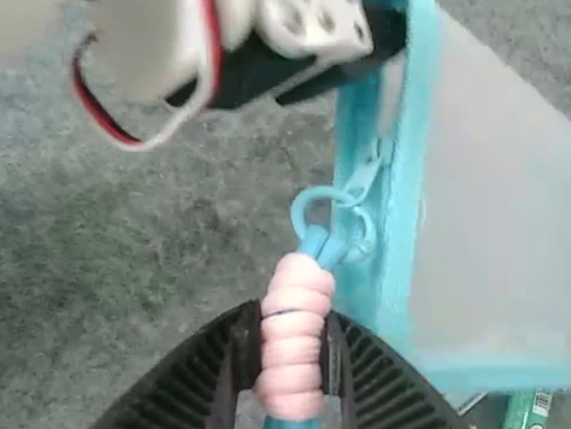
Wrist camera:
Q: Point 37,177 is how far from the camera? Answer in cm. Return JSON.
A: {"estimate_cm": 26.7}
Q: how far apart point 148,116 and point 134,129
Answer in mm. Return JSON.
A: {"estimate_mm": 10}
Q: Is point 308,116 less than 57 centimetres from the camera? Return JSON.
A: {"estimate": true}
